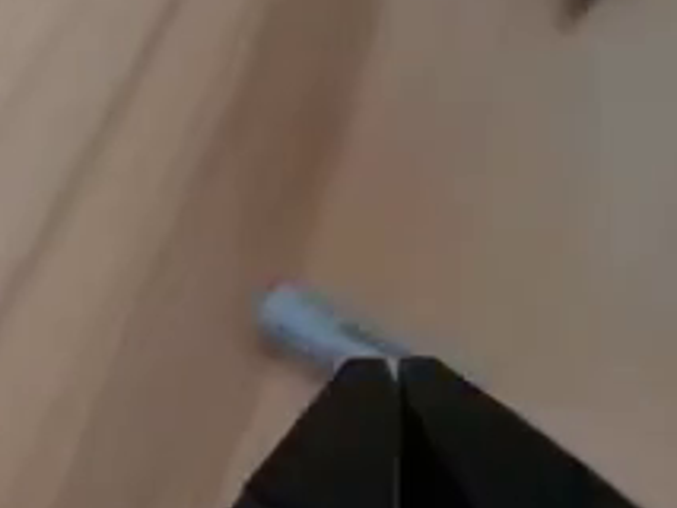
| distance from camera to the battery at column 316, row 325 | 20.0 cm |
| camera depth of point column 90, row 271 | 19.8 cm |
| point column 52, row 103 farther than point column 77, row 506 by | 5.1 cm |
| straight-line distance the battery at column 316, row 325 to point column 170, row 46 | 8.1 cm |
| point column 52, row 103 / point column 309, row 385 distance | 8.6 cm |
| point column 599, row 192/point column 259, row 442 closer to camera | point column 259, row 442 |
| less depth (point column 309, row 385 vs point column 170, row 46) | point column 309, row 385 |
